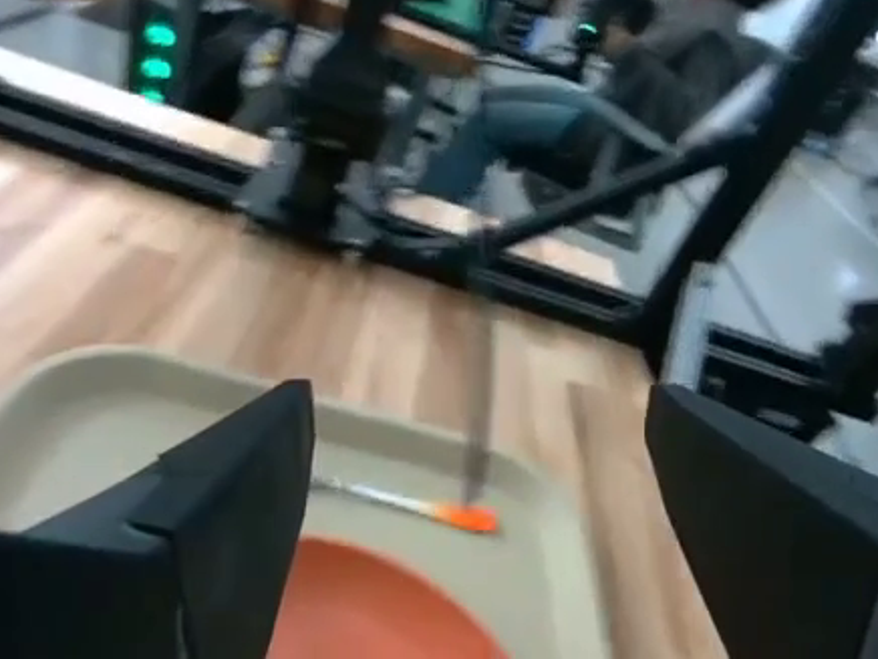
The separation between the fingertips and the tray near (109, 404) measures 36cm.
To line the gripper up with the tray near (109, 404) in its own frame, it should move 21cm to the left and 14cm down.
